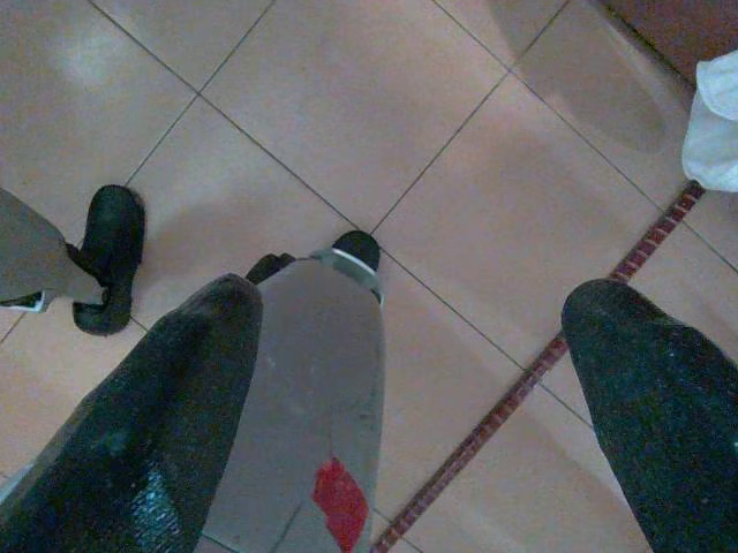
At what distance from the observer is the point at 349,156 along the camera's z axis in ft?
1.98

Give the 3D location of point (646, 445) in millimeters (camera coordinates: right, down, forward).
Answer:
(43, 27, 71)

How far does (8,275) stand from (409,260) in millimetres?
429

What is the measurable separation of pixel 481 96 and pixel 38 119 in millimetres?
571

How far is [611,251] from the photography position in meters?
0.63

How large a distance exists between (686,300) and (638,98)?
10.84 inches

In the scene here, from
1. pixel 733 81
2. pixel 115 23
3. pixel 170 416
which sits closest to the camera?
pixel 170 416

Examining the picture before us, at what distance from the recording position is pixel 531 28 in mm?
574

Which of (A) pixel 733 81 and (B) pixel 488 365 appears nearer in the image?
(A) pixel 733 81

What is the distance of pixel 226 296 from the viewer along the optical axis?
0.08m

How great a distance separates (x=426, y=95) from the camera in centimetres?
59.6

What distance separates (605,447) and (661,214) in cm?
64.7

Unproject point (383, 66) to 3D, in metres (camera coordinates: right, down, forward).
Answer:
(0.019, -0.261, 0.591)

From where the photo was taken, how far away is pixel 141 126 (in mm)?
592

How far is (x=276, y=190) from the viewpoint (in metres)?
0.61

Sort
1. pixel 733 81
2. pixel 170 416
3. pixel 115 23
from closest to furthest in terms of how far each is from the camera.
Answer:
pixel 170 416 < pixel 733 81 < pixel 115 23

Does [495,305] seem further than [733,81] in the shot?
Yes

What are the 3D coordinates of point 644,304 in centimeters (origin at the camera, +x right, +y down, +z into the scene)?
(4.9, 0.6, 8.2)

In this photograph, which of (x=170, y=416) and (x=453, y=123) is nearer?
(x=170, y=416)

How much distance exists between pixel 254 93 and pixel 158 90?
12.1cm

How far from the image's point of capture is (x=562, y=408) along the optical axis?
25.77 inches

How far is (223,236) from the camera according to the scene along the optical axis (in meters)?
0.62
